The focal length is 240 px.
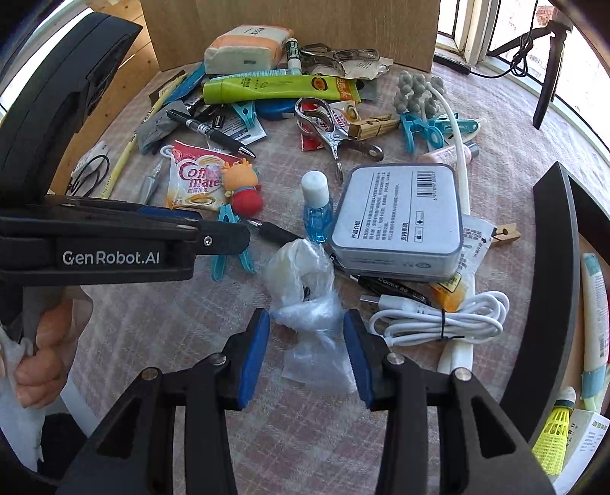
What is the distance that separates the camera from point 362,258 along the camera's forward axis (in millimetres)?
112

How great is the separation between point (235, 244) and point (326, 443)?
13.6 centimetres

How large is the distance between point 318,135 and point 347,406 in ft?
0.617

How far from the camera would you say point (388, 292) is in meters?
0.125

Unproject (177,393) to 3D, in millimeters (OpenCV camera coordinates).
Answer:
(-43, 47, 60)

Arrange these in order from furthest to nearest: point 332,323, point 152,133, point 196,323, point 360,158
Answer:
1. point 152,133
2. point 360,158
3. point 196,323
4. point 332,323

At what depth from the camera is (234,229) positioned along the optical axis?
0.126m

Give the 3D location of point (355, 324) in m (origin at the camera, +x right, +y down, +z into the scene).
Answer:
(0.023, 0.033, 0.104)

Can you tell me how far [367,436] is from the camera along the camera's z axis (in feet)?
0.360

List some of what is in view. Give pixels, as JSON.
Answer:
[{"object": "yellow shuttlecock", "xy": [552, 431]}, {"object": "cardboard wall", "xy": [289, 26]}, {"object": "black tray", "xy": [552, 266]}, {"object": "crumpled clear plastic bag", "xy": [305, 285]}, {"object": "tube", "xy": [594, 316]}, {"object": "coiled white cable", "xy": [437, 320]}]

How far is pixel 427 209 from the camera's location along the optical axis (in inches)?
4.08

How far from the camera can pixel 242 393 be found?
0.065 meters

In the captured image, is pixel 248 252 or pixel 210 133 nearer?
pixel 248 252

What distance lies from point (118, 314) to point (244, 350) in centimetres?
16.9

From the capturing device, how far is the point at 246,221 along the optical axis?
161 millimetres

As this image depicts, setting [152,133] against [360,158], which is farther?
[152,133]

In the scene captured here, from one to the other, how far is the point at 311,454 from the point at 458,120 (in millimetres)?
282

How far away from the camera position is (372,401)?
64 mm
